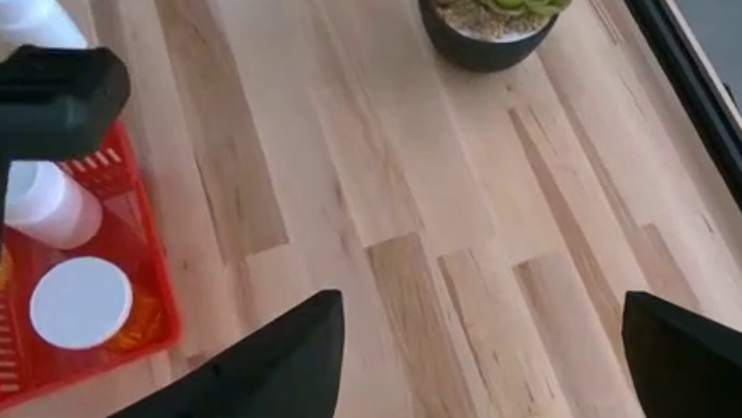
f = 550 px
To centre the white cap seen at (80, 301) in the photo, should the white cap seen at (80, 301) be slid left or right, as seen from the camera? right
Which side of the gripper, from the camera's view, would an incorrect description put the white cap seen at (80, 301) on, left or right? right
